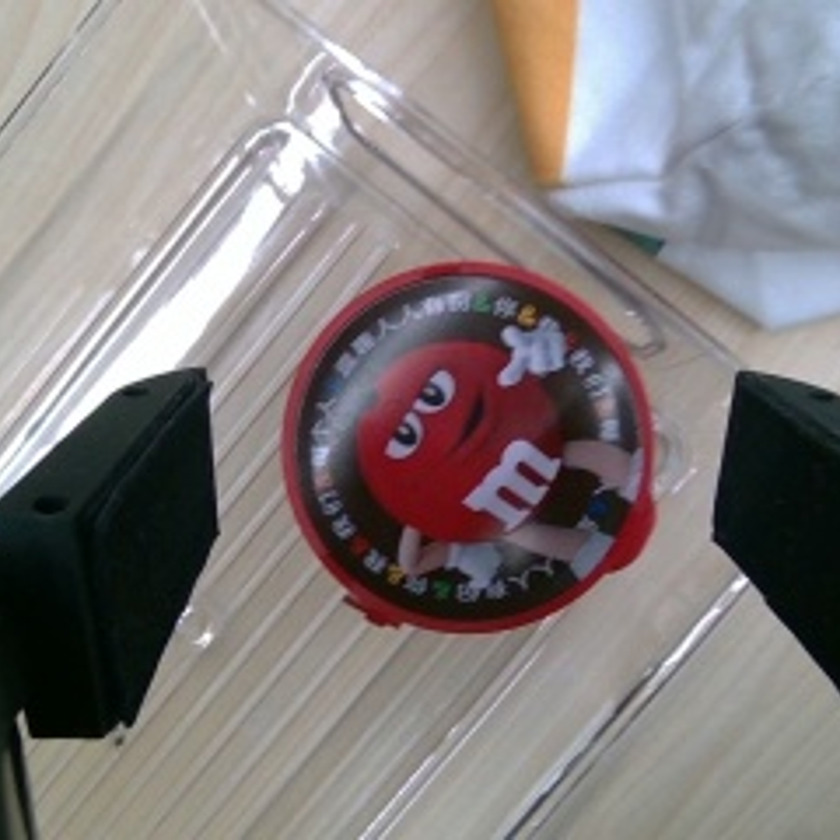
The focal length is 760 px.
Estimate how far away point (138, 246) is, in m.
0.219
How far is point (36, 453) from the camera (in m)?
0.220
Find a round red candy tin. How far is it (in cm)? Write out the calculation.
Pixel: (467, 442)
Edges: (285, 448), (652, 448)
Size in the image = 652 − 285 = 367 px
True size ≈ 6.3 cm
Depth = focal length × true size ÷ size in the image = 760 × 6.3 ÷ 367 = 13.0 cm
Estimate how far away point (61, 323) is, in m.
0.220
